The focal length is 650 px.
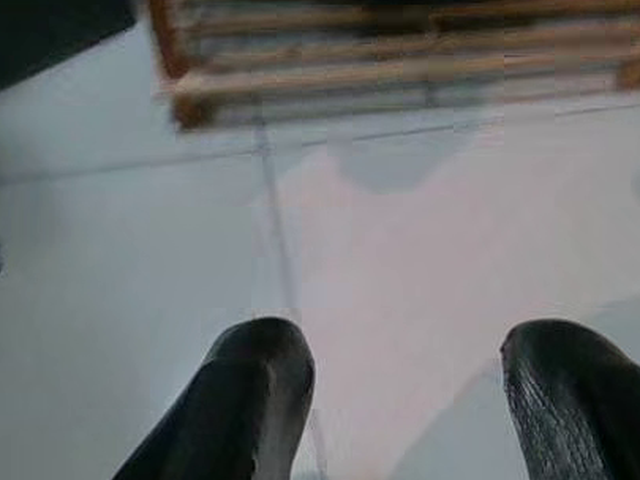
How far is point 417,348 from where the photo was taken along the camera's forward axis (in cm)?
67.0

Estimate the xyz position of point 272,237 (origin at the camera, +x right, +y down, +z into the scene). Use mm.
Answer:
(-50, -2, 705)

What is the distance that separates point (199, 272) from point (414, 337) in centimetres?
23.7

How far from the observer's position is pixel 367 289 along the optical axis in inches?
27.42

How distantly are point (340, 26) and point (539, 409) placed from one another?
2.555ft

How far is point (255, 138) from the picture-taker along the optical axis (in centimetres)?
73.6

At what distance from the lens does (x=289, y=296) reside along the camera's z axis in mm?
688

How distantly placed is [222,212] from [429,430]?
1.045 ft

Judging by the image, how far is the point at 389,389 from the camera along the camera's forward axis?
2.170ft

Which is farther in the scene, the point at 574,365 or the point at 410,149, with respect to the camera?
the point at 410,149

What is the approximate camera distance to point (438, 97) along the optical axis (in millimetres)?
772

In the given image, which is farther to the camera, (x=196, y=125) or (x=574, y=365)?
(x=196, y=125)

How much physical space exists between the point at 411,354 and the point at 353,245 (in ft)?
0.442

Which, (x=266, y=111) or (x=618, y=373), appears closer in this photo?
(x=618, y=373)

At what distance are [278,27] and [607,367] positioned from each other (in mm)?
777

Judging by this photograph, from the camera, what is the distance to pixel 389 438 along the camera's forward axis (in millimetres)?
650

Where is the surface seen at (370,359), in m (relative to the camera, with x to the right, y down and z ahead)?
(0.053, 0.126, 0.671)

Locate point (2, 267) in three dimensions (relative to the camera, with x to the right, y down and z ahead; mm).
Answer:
(-359, 32, 750)

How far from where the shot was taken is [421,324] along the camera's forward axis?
2.225 ft

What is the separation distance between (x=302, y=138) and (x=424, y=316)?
24.4cm

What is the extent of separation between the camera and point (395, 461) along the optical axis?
0.643 meters
